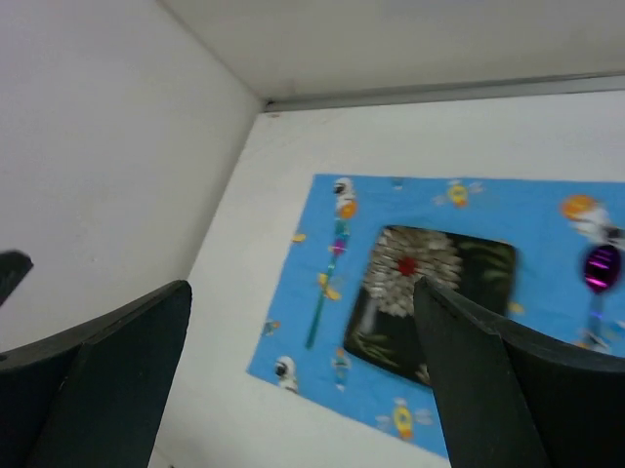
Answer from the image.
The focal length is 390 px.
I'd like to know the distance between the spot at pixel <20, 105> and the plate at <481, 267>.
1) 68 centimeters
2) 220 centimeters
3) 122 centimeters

1)

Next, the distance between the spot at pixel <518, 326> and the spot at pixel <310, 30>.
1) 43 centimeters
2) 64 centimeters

2)

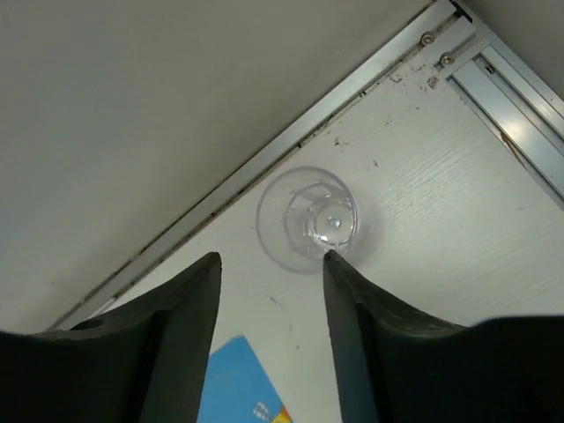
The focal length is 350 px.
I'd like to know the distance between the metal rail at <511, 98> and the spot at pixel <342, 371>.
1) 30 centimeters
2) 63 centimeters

1)

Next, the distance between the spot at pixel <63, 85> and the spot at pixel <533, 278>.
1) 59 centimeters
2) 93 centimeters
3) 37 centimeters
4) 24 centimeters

3)

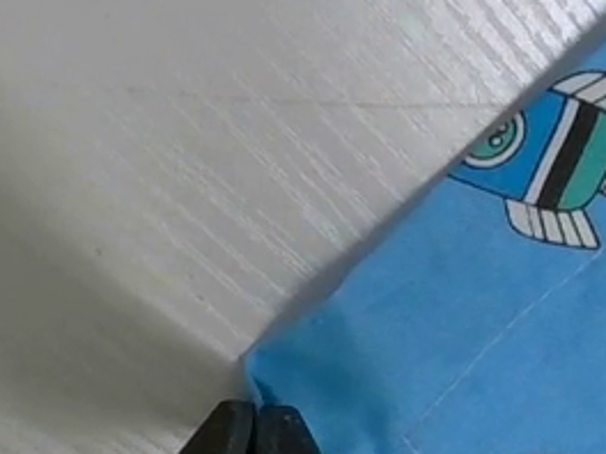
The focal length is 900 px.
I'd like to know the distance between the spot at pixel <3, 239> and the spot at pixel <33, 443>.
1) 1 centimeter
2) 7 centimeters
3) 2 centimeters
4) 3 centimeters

4)

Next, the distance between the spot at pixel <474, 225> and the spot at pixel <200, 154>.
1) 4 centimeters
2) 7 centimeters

1)

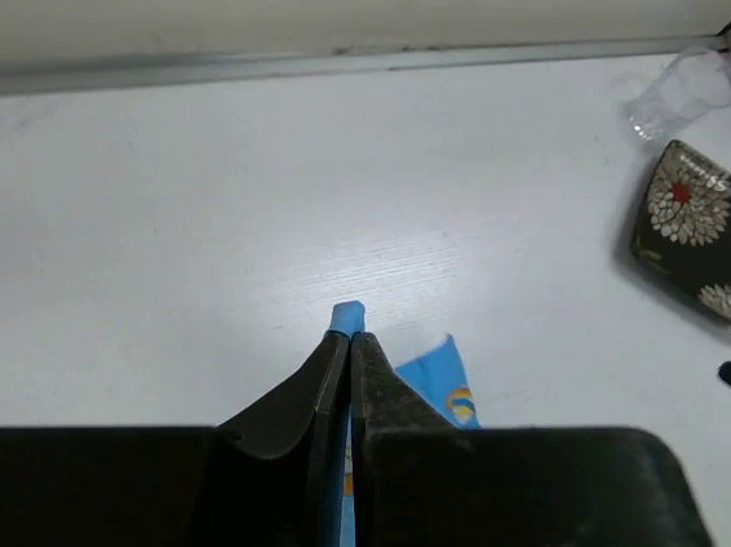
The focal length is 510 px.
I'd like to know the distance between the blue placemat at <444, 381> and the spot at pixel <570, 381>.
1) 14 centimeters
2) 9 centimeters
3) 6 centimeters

1)

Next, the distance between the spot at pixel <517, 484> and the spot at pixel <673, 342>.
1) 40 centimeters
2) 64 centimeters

2)

